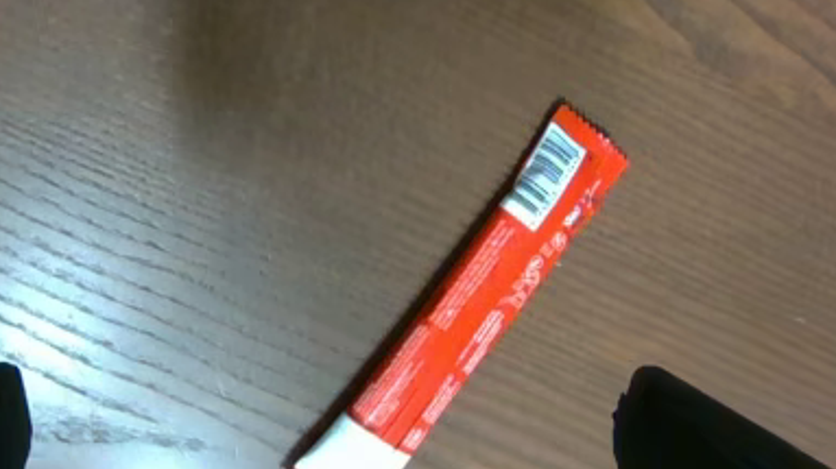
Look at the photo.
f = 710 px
remaining fingertip advance to the barcode? Round it.

13 cm.

Determine whether the barcode is positioned to the right of the gripper in the frame.

Yes.

